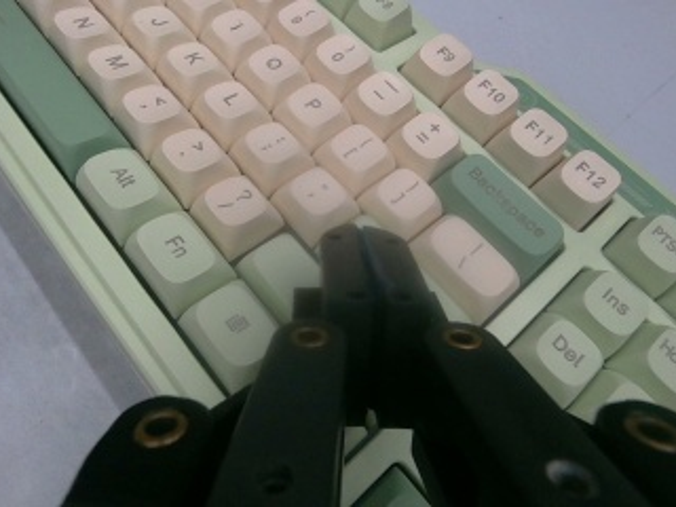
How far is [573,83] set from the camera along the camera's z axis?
221 mm

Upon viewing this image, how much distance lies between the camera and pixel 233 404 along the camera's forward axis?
66 mm

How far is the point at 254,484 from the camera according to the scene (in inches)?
1.87

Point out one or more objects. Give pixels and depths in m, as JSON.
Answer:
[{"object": "keyboard", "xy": [294, 106], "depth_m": 0.131}]

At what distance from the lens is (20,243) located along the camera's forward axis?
12.5 cm

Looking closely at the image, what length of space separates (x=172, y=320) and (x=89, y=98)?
2.58 inches

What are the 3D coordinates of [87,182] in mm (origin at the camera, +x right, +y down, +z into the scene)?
(-61, -17, 109)

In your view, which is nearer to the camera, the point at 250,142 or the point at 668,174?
the point at 250,142

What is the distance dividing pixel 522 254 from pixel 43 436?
12.5cm

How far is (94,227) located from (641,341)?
137mm

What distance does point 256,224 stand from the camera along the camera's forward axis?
11.1cm

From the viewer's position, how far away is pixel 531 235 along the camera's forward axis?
0.399 ft

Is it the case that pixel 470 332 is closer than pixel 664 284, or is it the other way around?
pixel 470 332

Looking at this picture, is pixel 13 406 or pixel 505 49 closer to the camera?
pixel 13 406

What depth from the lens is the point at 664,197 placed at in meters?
0.15

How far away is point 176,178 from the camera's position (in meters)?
0.11

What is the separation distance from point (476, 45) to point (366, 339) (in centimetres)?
19.1

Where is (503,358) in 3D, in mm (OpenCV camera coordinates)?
(24, 15, 68)
